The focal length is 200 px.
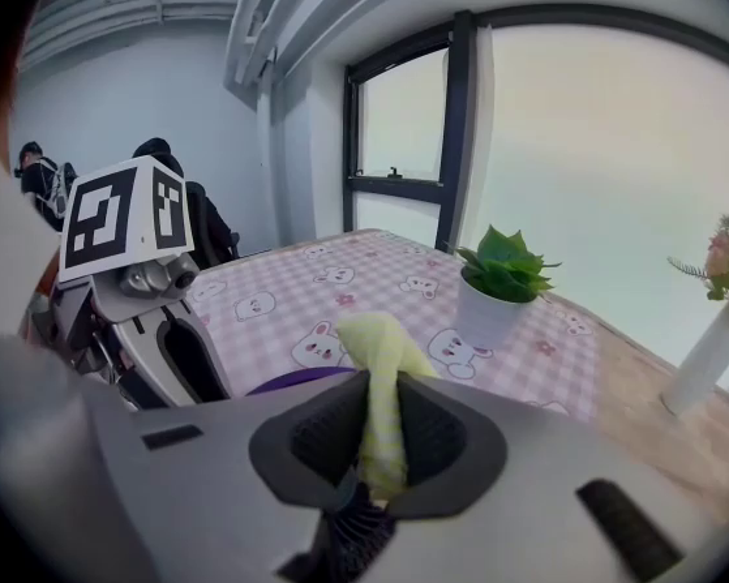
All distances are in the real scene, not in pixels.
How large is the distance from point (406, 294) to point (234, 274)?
0.418m

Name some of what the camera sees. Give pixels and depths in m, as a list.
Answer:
- yellow cloth (380, 359): 0.107 m

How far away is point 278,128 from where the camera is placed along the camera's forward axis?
1.465 metres

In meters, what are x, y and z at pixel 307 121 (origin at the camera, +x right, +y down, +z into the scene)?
(-0.427, -1.167, 1.080)

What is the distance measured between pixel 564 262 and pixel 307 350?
3.022 ft

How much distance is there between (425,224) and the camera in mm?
1002

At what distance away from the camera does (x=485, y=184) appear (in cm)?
71.1

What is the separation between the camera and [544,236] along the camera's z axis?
58.5 cm

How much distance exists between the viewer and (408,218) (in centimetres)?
108.8

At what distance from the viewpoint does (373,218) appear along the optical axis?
1.357m

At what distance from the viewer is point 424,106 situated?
750 millimetres

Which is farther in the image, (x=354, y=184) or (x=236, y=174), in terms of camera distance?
(x=236, y=174)

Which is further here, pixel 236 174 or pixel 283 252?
pixel 236 174

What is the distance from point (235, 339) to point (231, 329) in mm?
30

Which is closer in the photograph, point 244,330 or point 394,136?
point 244,330

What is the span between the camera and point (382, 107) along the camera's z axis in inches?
37.55

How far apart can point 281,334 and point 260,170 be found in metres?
2.084

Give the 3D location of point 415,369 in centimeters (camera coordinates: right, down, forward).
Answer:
(2.9, 4.6, 11.0)
